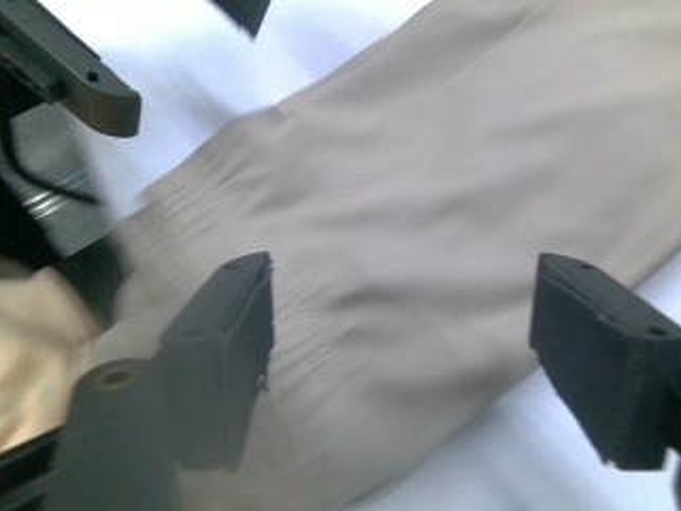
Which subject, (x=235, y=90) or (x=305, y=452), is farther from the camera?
(x=235, y=90)

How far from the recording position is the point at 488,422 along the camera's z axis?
136 mm

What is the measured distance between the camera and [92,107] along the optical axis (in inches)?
5.44

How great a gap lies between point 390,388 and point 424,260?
4.9 cm

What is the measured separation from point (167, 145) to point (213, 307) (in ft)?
0.577

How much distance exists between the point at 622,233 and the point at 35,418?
26.8 centimetres

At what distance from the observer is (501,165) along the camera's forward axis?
0.184 metres

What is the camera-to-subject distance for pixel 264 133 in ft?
0.729

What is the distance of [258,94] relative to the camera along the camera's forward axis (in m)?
0.239

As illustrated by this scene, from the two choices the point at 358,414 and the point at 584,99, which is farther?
the point at 584,99

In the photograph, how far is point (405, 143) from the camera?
0.202 m

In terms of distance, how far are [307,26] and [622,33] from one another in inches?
6.33

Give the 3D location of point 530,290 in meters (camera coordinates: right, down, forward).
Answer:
(0.068, 0.012, 0.160)

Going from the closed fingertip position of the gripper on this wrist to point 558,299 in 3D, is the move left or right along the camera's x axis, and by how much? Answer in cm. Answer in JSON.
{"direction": "right", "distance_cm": 2.4}

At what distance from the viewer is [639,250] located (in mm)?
155

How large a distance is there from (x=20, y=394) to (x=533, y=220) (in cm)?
25.1

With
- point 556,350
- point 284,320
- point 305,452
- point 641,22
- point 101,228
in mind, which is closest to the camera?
point 556,350

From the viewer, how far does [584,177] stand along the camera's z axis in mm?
174

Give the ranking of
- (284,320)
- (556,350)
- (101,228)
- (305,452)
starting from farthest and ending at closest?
(101,228), (284,320), (305,452), (556,350)

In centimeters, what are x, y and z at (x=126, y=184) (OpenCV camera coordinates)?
(-10.0, -3.3, 22.1)

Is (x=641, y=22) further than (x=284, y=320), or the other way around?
(x=641, y=22)

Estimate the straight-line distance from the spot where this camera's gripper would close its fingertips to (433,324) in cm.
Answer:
5.2

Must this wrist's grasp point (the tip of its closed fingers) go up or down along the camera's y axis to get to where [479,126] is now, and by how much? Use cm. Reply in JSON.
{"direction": "up", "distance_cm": 6.2}

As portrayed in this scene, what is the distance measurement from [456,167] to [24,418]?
229mm

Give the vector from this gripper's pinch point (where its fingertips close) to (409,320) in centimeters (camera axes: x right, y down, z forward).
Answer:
(1.0, 1.6, 4.9)

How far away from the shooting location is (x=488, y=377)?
144 millimetres

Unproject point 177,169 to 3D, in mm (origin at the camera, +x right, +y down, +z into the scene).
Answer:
(-76, -41, 221)
